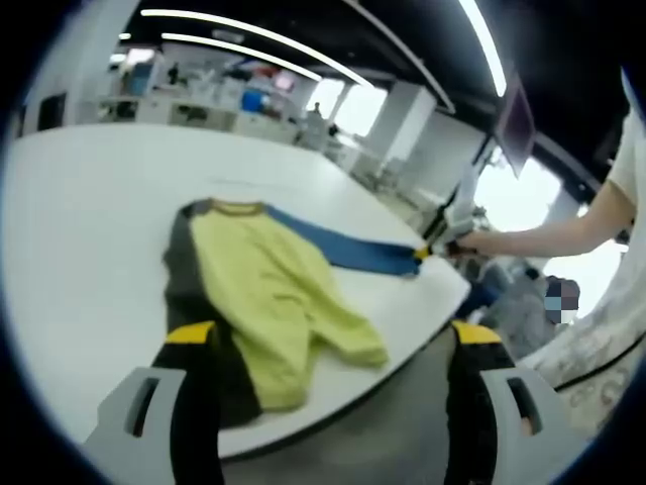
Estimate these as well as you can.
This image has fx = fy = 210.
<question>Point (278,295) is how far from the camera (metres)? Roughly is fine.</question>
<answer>0.30 metres</answer>
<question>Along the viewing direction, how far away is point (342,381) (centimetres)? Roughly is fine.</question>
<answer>24 centimetres</answer>
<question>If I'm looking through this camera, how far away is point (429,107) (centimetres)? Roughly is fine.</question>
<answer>375 centimetres</answer>
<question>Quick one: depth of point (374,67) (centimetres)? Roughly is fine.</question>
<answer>371 centimetres</answer>
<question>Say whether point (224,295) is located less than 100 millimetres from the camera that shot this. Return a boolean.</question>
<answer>false</answer>
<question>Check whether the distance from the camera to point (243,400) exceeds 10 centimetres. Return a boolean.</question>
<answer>true</answer>
